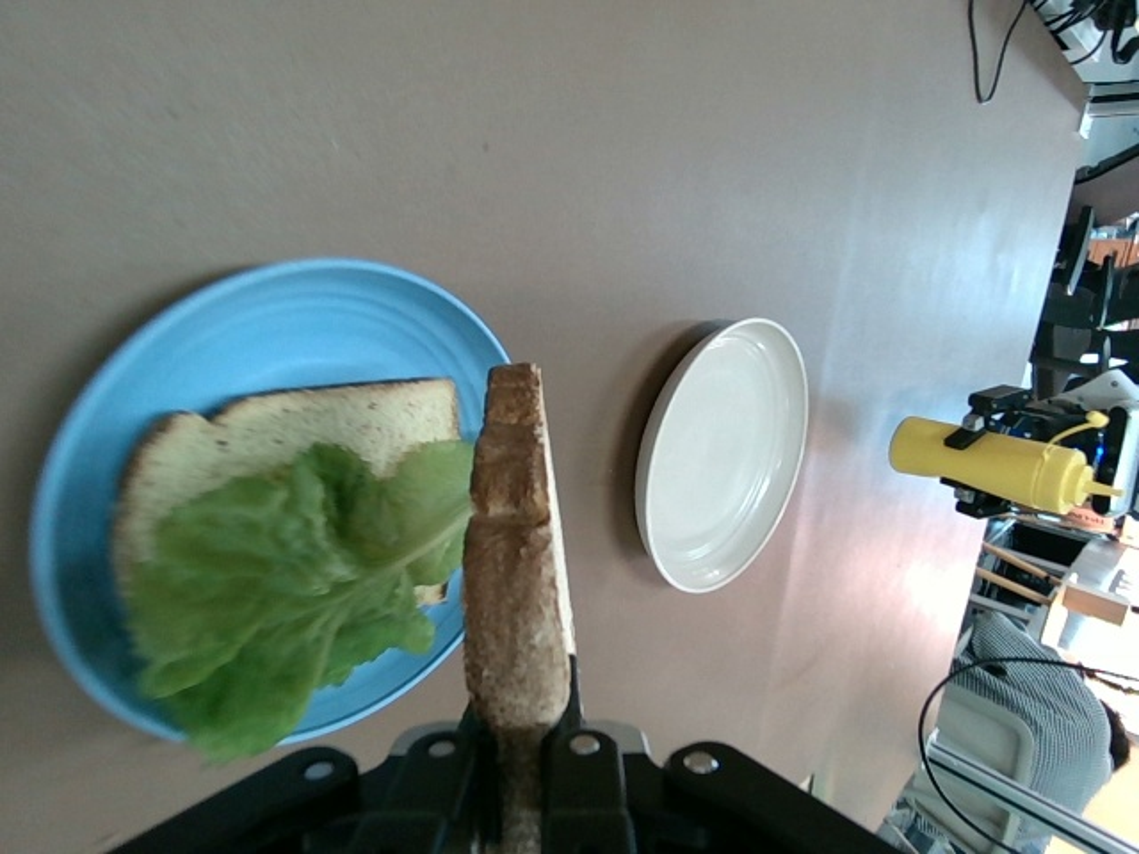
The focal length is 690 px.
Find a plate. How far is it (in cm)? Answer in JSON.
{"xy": [725, 435], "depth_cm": 51.9}
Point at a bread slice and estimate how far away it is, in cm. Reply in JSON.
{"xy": [187, 454], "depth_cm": 24.3}
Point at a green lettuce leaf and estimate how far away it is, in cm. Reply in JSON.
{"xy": [278, 579], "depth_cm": 25.7}
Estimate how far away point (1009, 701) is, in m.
1.878
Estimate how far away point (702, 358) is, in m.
0.467
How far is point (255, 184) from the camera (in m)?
0.252
